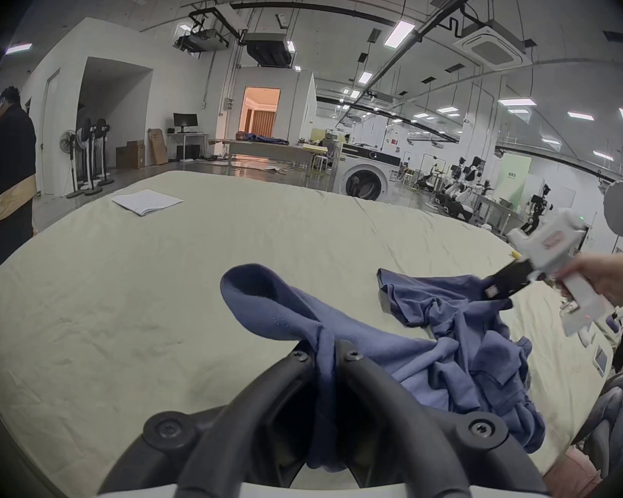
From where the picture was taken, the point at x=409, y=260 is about fifty centimetres away.
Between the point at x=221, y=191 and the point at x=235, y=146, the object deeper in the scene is the point at x=235, y=146.
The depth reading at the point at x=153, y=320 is twenty-two centimetres.
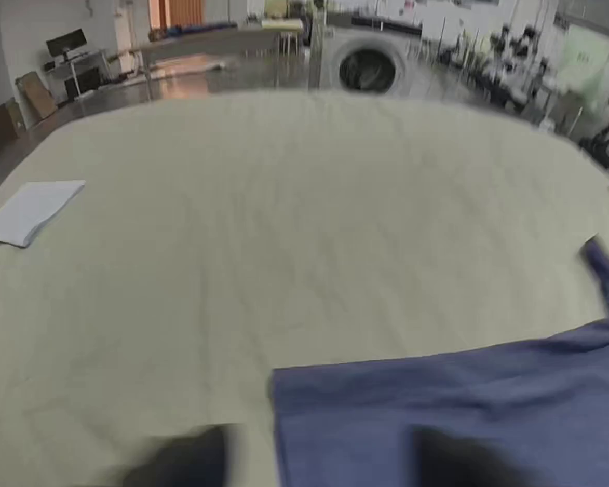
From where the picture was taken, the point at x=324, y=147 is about forty-nine centimetres away.
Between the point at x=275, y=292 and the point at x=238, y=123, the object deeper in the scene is the point at x=238, y=123.
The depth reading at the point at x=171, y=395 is nineteen centimetres.
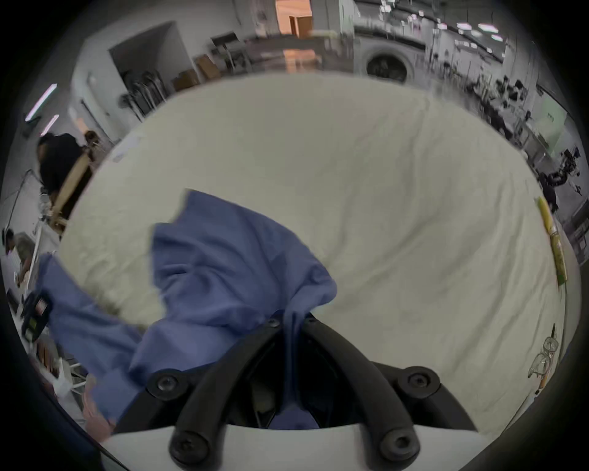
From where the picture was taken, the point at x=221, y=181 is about twenty-three centimetres away.
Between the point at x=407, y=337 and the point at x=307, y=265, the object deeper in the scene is the point at x=307, y=265.
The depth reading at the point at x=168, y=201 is twenty-three centimetres.
